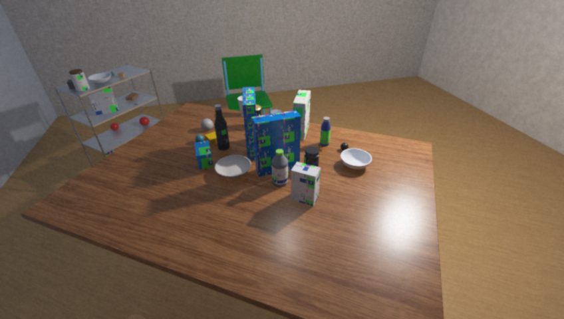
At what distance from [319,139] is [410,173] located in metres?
0.477

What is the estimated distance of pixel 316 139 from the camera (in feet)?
5.061

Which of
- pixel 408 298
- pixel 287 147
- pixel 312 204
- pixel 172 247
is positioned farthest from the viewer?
pixel 287 147

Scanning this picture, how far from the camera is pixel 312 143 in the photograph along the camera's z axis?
1.517 meters

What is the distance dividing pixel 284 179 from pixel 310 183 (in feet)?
0.541

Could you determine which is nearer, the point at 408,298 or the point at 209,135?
the point at 408,298

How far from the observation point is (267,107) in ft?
9.624

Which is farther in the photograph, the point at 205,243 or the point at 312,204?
the point at 312,204

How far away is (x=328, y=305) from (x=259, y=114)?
3.424 feet

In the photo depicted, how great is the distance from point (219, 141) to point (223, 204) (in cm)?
39.4

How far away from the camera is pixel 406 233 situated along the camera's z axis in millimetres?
1029

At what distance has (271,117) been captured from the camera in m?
1.175

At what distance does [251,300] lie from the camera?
84.4 cm

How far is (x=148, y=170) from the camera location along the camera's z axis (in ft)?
4.406

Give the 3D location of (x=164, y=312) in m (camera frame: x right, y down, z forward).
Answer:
(-0.689, 0.900, 1.721)

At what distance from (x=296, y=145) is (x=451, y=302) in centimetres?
140.8

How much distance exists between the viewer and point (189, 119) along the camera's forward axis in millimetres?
1742

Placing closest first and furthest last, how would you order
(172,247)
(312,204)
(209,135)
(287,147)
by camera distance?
(172,247)
(312,204)
(287,147)
(209,135)

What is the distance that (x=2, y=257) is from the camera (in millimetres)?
2046

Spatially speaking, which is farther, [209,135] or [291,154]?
[209,135]

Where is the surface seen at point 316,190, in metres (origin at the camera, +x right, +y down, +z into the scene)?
(0.131, 0.118, 1.119)

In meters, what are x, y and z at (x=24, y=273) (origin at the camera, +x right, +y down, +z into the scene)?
(-1.707, 0.755, 1.942)

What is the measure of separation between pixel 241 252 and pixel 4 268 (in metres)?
2.046
